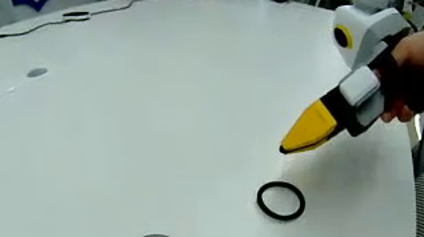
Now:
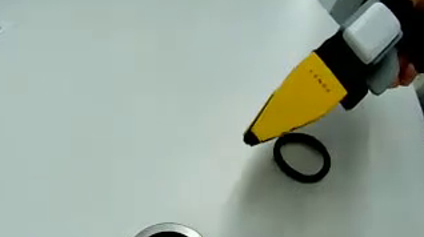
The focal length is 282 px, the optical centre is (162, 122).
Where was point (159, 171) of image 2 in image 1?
[162, 200]
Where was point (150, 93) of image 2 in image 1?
[165, 141]
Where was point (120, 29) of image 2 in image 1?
[149, 84]
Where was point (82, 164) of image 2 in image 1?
[103, 189]
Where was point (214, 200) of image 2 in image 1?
[200, 226]
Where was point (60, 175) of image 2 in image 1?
[86, 195]
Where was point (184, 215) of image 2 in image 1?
[175, 234]
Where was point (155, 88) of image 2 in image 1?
[170, 137]
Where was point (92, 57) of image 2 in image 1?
[123, 107]
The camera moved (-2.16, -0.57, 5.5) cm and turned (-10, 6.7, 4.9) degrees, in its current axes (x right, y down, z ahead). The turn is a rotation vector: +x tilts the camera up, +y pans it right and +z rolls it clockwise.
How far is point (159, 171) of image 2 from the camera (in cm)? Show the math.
Same point in image 1: (162, 200)
Lens distortion: small
Without the rotation = (162, 200) rotated by (10, -6.7, -4.9) degrees = (134, 150)
Parallax in x = 134 - 159 = -25 px
Pixels from centre = 134 - 162 = -28 px
Depth = (focal length * move right - pixels from centre * move ahead) / parallax = (282 * (-2.16) - (-28) * 5.5) / (-25) = (-609.12 - (-154)) / (-25) = -455.12 / (-25) = 18.2 cm
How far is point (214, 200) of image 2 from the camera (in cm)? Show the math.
Same point in image 1: (200, 226)
Lens distortion: too large to triangulate
Depth by eye ~ 16.7 cm
